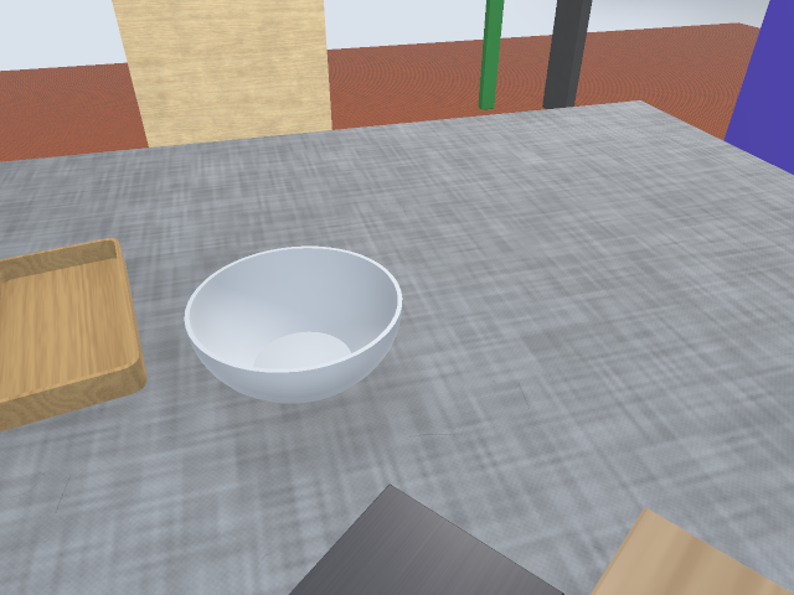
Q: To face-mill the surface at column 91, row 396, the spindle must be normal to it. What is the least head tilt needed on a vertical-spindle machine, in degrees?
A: 90 degrees
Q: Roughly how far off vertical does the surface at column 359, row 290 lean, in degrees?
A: 27 degrees
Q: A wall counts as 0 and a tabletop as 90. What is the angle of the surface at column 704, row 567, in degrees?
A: 90 degrees
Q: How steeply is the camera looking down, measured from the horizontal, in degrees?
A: 35 degrees
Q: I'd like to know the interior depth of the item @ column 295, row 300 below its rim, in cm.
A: 3 centimeters
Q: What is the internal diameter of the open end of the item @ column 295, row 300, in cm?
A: 8 centimeters
